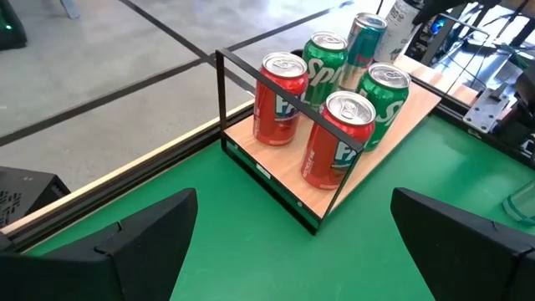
How far across, left or right, is the green Sprite can at (x=385, y=82) from the jaws?
A. left: 0.135 meters
B. right: 0.135 meters
B
What's the along-axis gap between the gripper tips and the green Sprite can at (x=385, y=82)?
A. 0.255 meters
B. 0.117 meters
C. 0.054 meters
A
